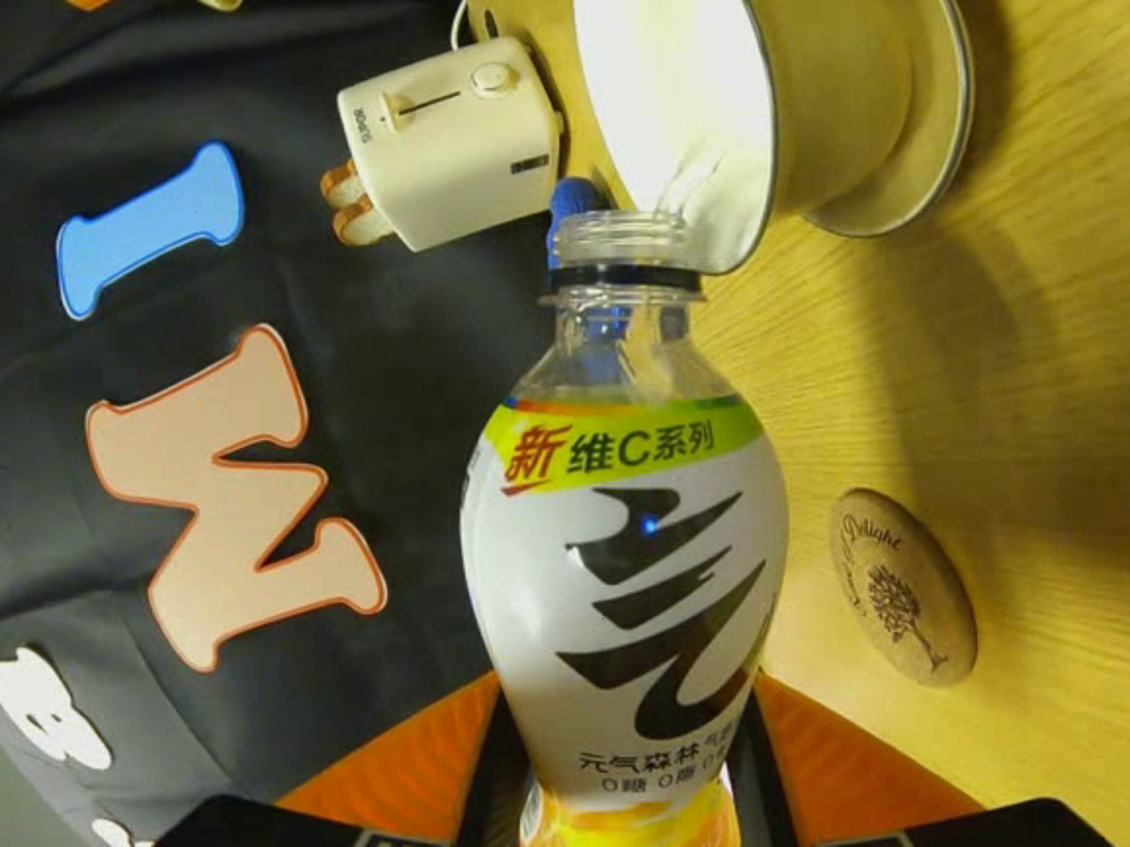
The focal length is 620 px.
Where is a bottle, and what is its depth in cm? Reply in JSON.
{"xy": [622, 490], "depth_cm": 8.5}
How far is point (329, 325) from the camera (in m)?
0.66
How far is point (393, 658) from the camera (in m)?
0.69
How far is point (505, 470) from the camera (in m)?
0.09
